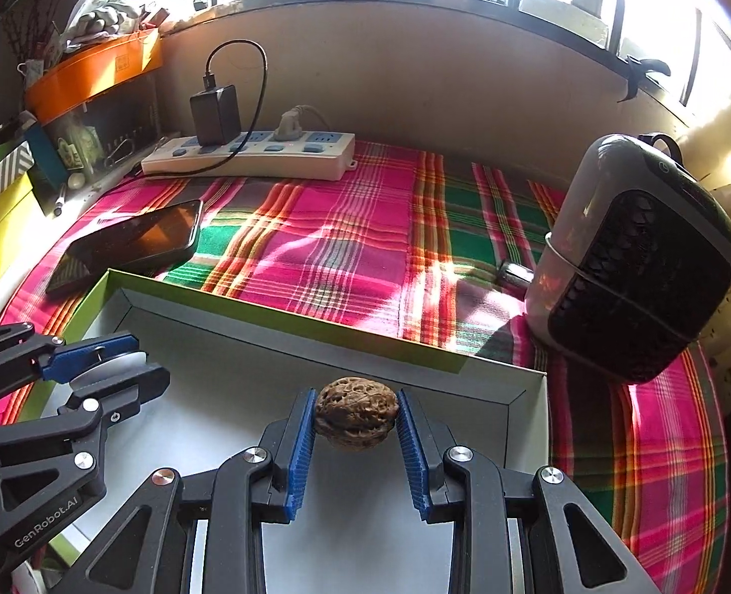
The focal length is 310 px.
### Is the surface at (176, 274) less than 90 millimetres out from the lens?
No.

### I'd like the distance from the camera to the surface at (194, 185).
Approx. 27.9 centimetres.

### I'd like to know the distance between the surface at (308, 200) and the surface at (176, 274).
Approx. 12.5 centimetres.

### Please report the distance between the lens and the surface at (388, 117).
Approx. 36.1 centimetres.

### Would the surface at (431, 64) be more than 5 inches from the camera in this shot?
Yes.

